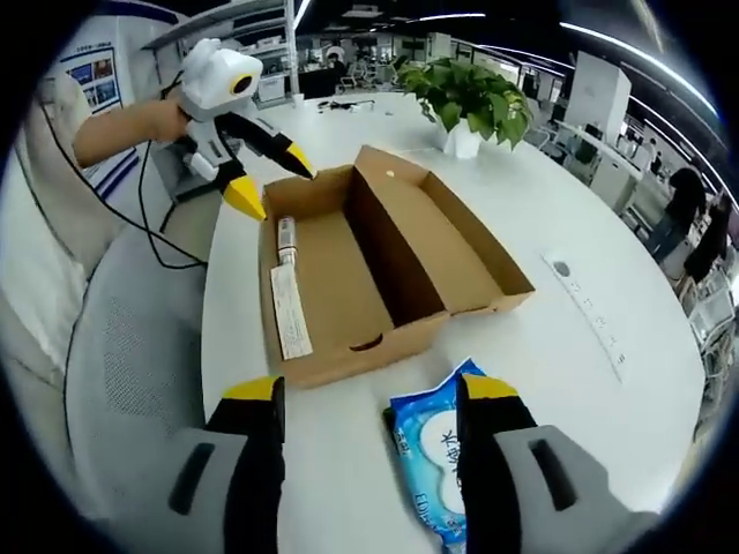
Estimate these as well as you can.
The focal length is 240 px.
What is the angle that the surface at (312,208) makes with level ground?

87 degrees

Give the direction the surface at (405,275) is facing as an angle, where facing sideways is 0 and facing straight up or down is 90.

10 degrees

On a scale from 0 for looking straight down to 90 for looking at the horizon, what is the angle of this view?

38 degrees

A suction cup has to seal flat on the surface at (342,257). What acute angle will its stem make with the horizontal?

90 degrees

